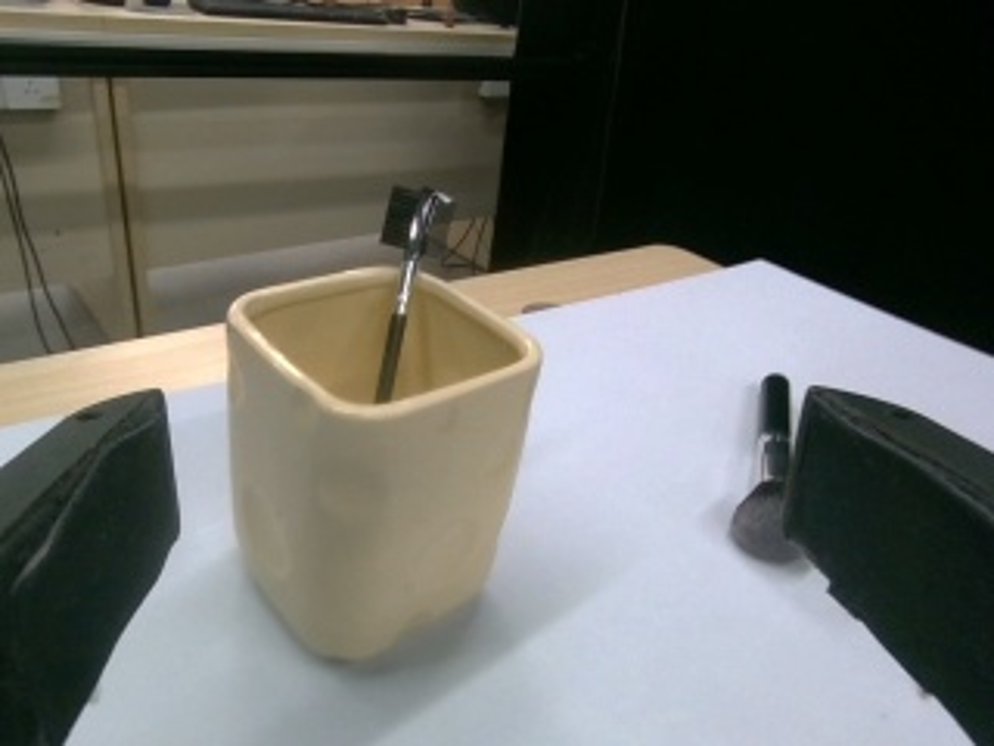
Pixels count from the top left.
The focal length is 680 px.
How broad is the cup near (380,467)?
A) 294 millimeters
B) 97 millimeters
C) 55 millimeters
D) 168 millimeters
B

